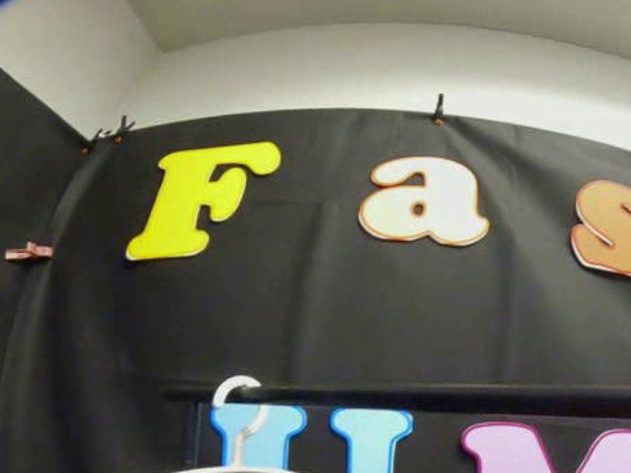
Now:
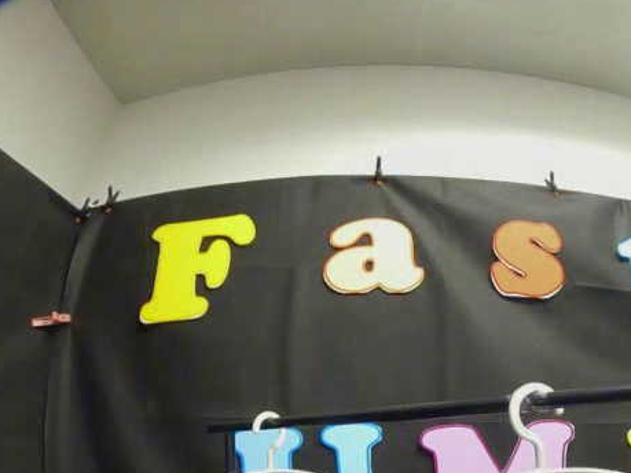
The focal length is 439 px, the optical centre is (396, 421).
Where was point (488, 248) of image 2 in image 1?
[570, 207]
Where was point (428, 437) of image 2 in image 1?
[473, 437]
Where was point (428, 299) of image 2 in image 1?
[490, 257]
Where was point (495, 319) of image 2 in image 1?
[572, 293]
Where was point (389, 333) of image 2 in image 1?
[436, 294]
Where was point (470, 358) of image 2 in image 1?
[537, 336]
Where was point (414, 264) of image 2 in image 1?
[477, 214]
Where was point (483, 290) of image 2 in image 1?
[560, 257]
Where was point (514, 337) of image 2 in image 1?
[594, 318]
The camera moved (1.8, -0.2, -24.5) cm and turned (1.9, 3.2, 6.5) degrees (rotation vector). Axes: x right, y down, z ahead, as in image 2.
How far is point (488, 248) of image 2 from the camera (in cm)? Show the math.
In image 1: (570, 207)
Lens distortion: too large to triangulate
Depth by eye ≈ 102.2 cm
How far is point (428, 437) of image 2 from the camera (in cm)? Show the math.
In image 1: (473, 437)
Lens distortion: small
With the camera's turn undone = (473, 437) rotated by (-1.9, -3.2, -6.5) degrees = (450, 444)
Parallax in x = 450 - 428 = 22 px
Pixels from centre = 450 - 396 = 54 px
Depth = (focal length · move right - pixels from centre · move ahead) / parallax = (439 · 1.8 - 54 · (-24.5)) / 22 = (790.2 - (-1323)) / 22 = 2113.2 / 22 = 96.1 cm
